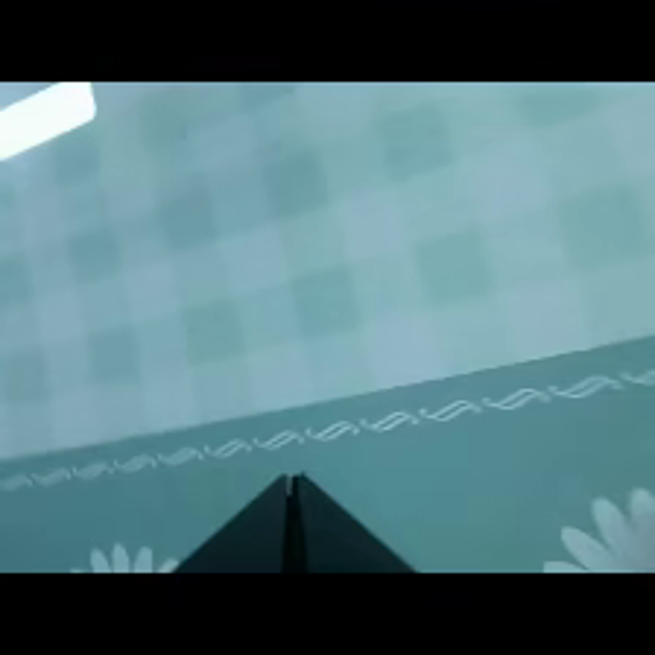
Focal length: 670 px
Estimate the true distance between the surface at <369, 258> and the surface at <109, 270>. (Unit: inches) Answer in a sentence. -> The estimated distance from the surface at <109, 270> to the surface at <369, 258> is 7.4 inches.
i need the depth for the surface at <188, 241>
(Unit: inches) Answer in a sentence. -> The scene depth at the surface at <188, 241> is 17.7 inches.
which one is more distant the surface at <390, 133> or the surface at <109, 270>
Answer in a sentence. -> Between the surface at <109, 270> and the surface at <390, 133>, the one that lies farther from the camera is the surface at <109, 270>.
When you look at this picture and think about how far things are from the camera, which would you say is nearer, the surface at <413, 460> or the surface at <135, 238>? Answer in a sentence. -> In the depth comparison of the surface at <413, 460> and the surface at <135, 238>, the closer one is the surface at <413, 460>.
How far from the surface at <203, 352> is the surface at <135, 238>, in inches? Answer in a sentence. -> The surface at <203, 352> lies at a distance from the surface at <135, 238> of about 3.8 inches.
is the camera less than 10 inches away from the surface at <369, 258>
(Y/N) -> N
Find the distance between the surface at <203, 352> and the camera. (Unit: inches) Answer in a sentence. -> Measured from the camera, the surface at <203, 352> is 17.4 inches away.
